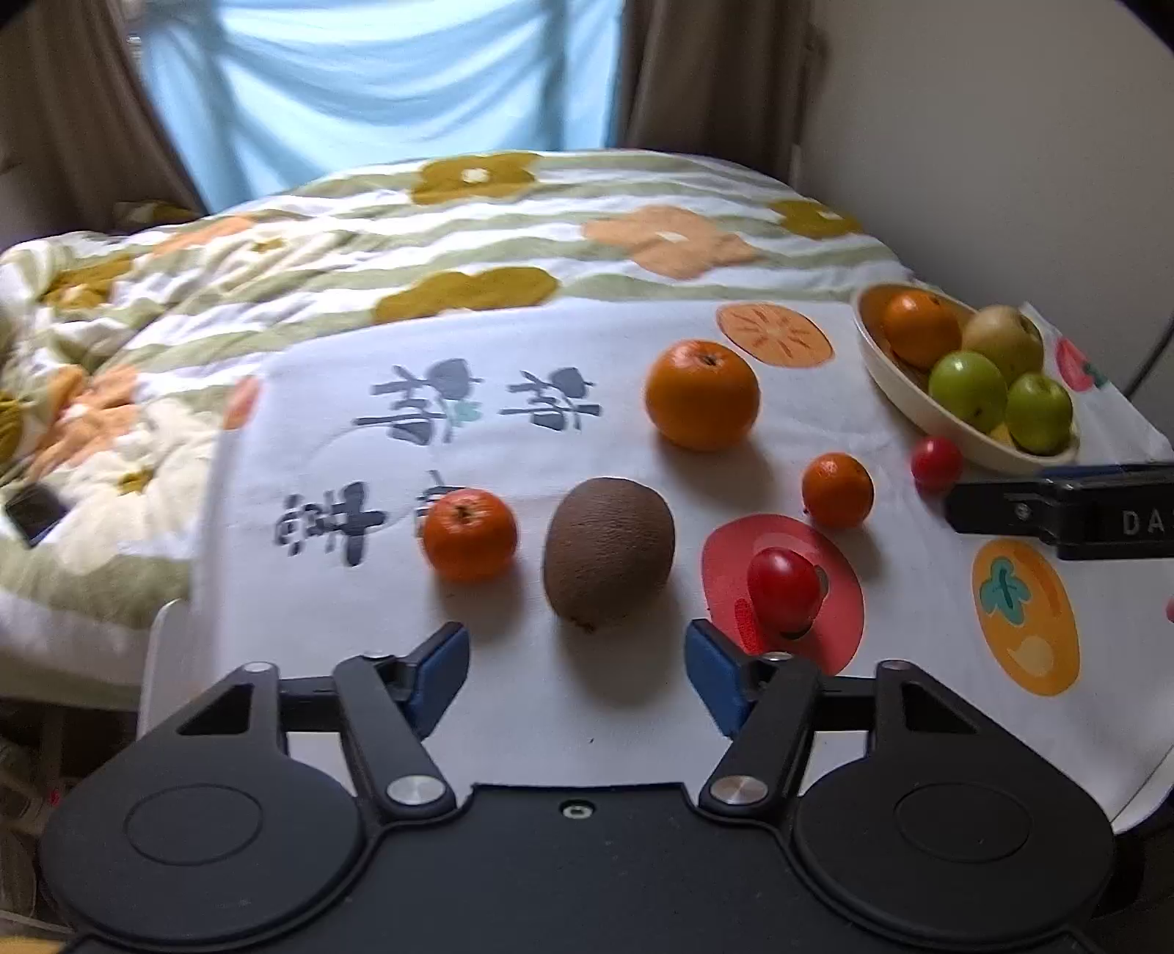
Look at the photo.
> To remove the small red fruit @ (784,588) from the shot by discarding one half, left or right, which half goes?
Right
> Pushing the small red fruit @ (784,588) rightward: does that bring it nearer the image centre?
No
